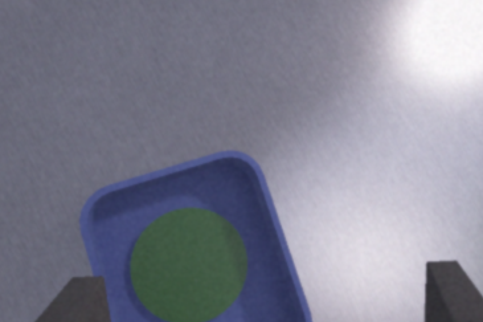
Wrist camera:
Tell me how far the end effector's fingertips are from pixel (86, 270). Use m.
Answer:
0.312 meters
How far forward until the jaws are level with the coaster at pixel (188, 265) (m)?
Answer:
0.254 meters
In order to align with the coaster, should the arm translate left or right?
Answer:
Left
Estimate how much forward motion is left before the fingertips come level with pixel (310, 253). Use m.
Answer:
0.281 meters
